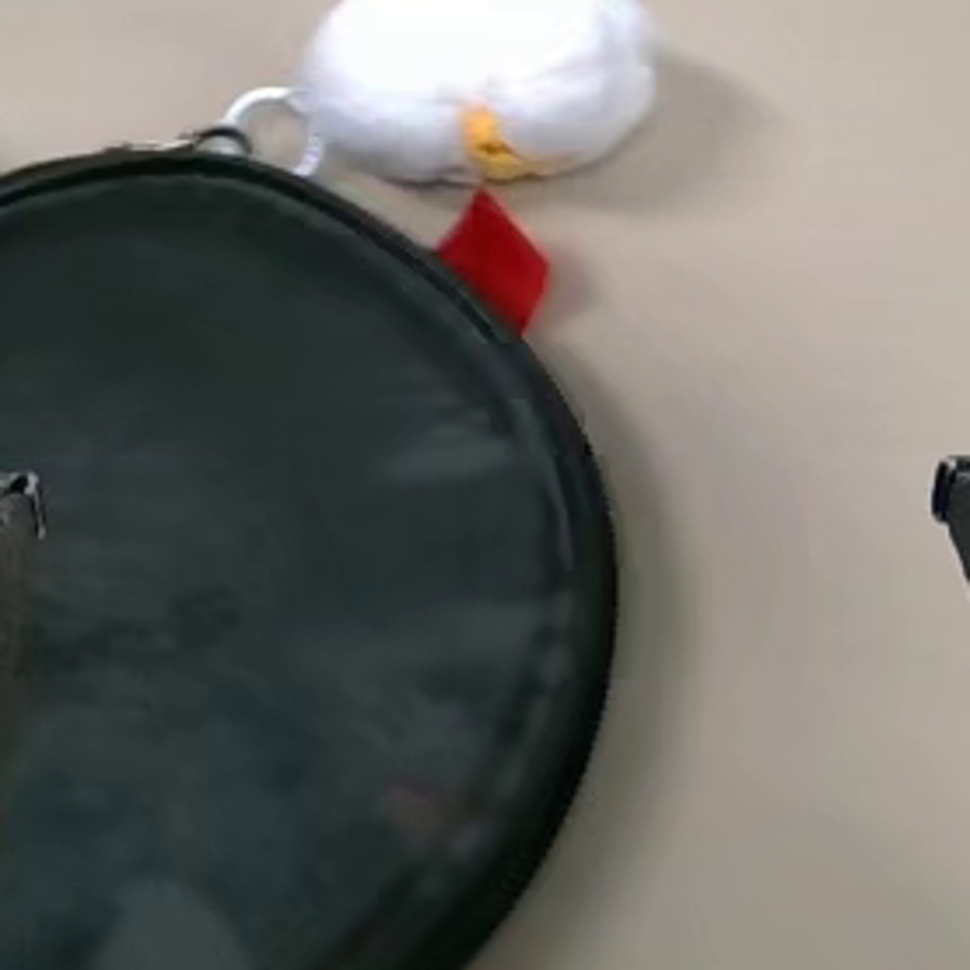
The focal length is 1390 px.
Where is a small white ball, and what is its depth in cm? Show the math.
Location: (488, 57)
Opposite edges: (306, 61), (653, 61)
Apparent size = 653 − 306 = 347 px
True size ≈ 7.0 cm
Distance from the camera = focal length × true size ÷ apparent size = 1390 × 7.0 ÷ 347 = 28.0 cm
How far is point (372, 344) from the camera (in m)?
0.245
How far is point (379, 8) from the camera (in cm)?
27.8
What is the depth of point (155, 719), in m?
0.209
